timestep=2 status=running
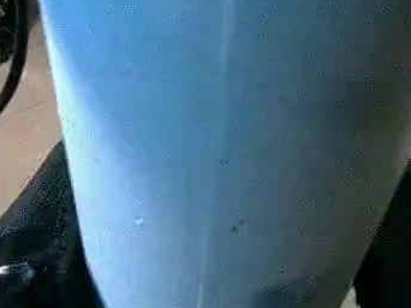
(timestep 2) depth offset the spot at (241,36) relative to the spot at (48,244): -3 cm
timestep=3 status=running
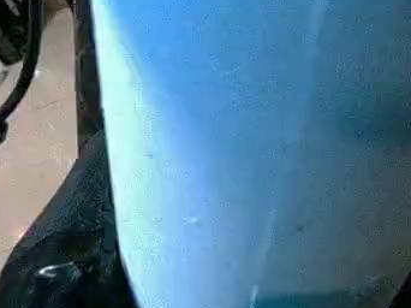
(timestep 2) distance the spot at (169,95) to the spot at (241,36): 1 cm
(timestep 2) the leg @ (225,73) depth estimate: 4 cm
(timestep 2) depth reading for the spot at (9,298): 6 cm
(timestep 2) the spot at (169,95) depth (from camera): 5 cm
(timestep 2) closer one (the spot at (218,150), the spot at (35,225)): the spot at (218,150)
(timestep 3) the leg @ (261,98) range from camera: 4 cm
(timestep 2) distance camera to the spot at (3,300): 6 cm
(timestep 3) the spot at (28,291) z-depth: 6 cm
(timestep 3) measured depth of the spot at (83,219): 7 cm
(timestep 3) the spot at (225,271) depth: 6 cm
